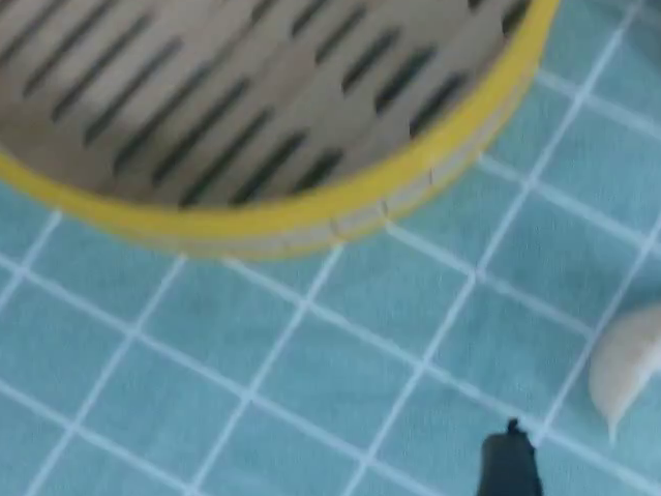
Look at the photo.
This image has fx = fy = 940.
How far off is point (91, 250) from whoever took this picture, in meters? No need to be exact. 0.35 meters
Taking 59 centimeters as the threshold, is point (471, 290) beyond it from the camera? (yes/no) no
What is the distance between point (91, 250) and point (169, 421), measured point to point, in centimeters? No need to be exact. 7 centimeters
